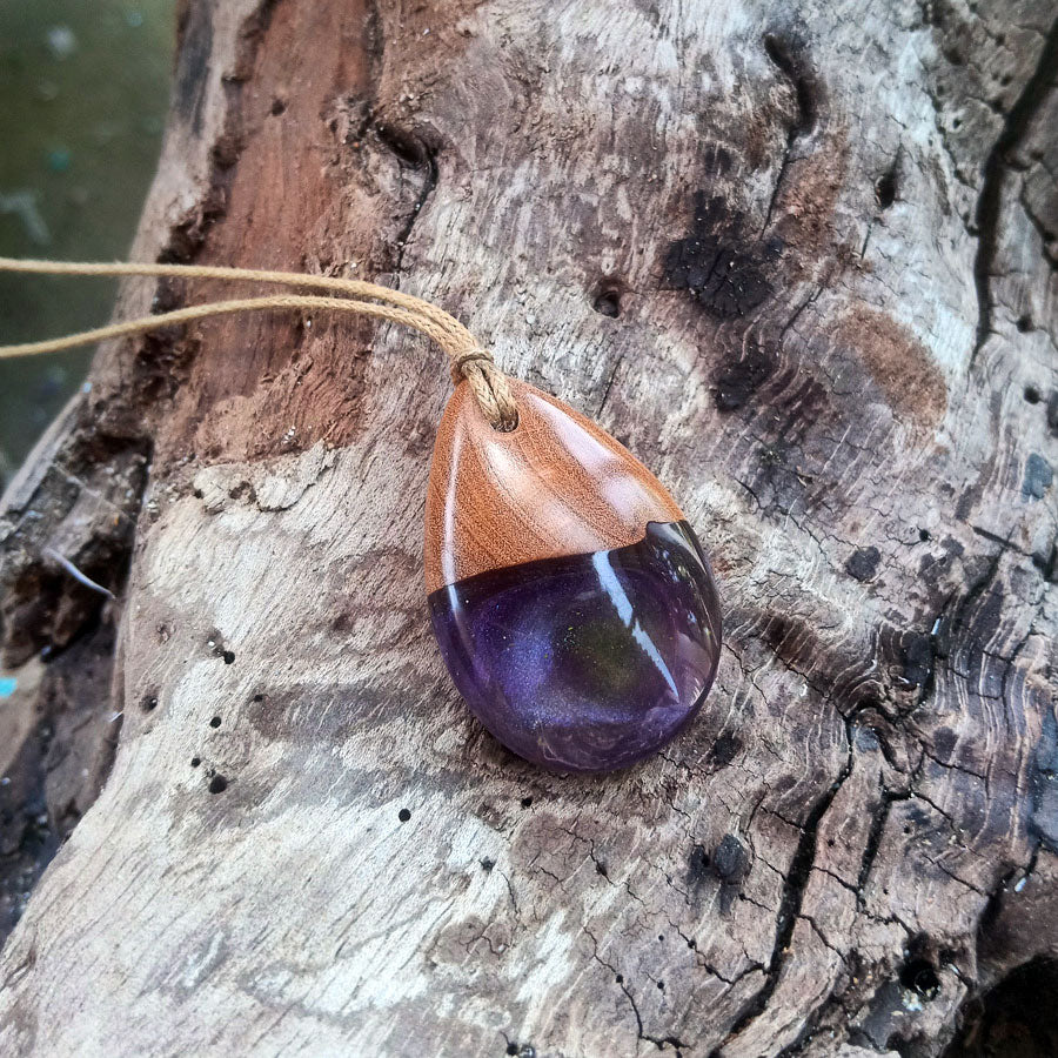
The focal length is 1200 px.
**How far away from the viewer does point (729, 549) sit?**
129 mm

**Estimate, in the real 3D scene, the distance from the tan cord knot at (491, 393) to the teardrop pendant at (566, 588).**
22 mm

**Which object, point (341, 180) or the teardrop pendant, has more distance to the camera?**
point (341, 180)

